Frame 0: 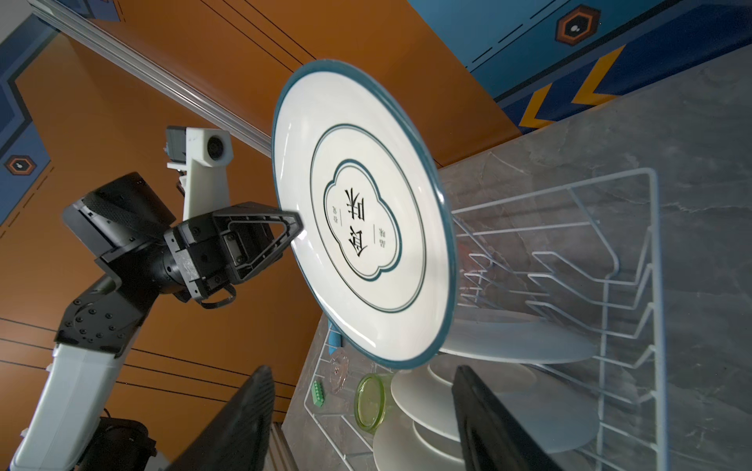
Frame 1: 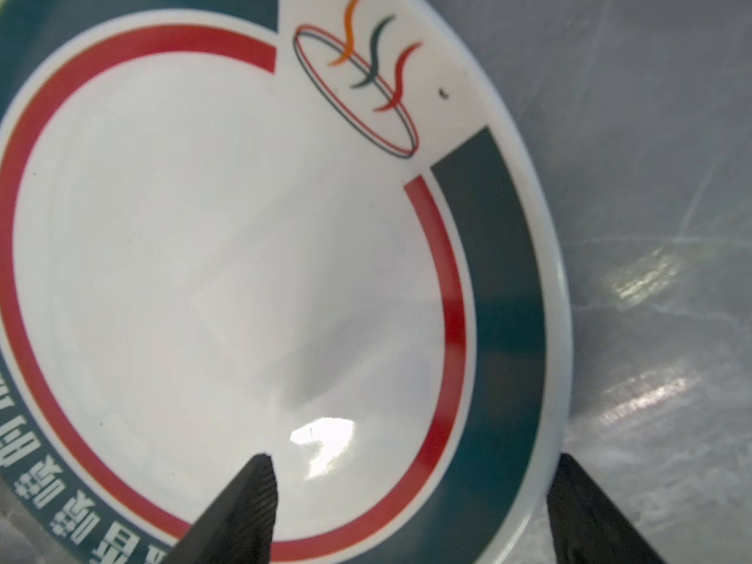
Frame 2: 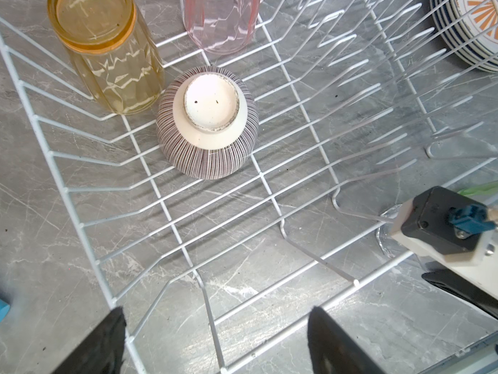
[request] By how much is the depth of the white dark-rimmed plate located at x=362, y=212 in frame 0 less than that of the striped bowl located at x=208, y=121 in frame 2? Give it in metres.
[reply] 0.038 m
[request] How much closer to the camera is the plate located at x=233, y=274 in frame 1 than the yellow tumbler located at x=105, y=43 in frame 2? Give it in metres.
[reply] 0.070 m
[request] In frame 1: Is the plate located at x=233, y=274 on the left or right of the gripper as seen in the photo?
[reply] left
